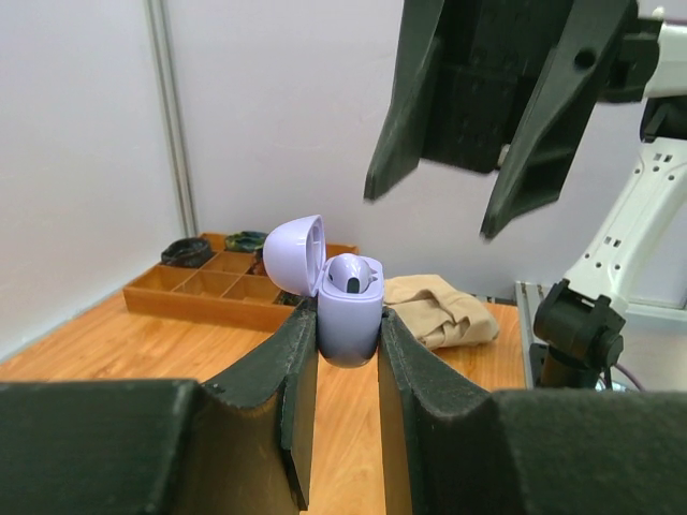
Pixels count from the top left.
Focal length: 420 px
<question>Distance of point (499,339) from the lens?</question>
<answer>64.9 cm.</answer>
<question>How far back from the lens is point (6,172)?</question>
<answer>59.5 cm.</answer>
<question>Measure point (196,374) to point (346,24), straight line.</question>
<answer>62.6 cm.</answer>
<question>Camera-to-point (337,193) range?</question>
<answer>85.7 cm.</answer>
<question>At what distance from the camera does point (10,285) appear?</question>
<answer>61.8 cm.</answer>
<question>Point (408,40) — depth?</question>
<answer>18.5 cm.</answer>
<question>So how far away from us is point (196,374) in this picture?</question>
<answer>56.8 cm.</answer>
